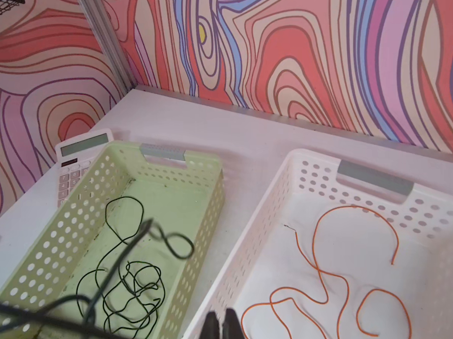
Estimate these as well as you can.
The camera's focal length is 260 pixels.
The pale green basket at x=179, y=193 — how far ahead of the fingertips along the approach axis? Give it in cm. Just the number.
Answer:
32.5
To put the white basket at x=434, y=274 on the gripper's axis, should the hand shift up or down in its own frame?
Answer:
down
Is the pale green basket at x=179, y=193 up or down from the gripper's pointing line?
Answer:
down
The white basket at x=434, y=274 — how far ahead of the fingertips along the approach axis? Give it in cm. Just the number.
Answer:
15.1
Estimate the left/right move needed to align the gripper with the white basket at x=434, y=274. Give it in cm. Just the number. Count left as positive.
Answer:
-25.2
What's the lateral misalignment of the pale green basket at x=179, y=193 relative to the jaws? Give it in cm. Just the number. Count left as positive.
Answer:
6.1
